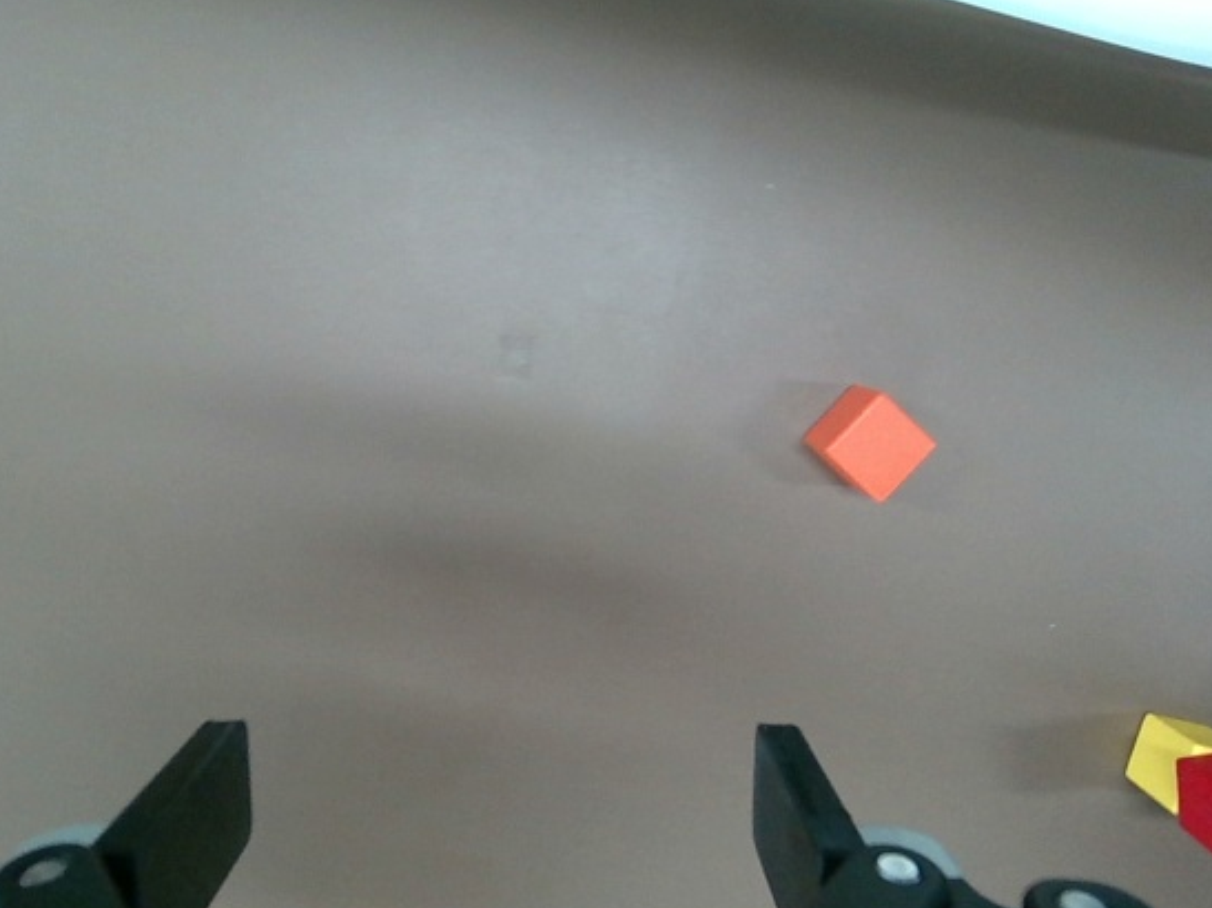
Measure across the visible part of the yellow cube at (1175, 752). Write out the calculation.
Actual size ≈ 5.9 cm
Endpoints: (1144, 792), (1198, 724)
Apparent size = √((1198 - 1144)² + (792 - 724)²) = 87 px
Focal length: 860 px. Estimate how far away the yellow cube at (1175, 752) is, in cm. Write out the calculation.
Depth = focal length × actual size / apparent size = 860 × 5.9 / 87 = 58.3 cm
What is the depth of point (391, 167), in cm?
53.8
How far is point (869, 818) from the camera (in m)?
0.605
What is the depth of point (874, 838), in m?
0.603
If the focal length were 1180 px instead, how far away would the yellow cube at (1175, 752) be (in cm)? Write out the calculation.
Depth = focal length × actual size / apparent size = 1180 × 5.9 / 87 = 80.0 cm
